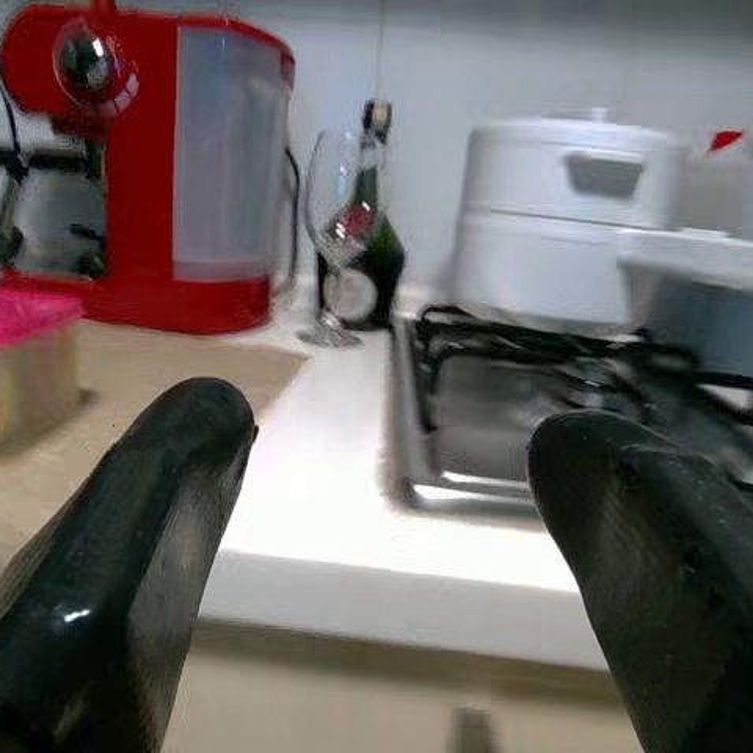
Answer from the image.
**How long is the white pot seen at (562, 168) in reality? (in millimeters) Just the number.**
179

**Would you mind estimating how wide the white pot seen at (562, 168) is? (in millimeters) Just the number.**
78

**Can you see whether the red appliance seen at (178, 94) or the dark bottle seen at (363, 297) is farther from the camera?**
dark bottle

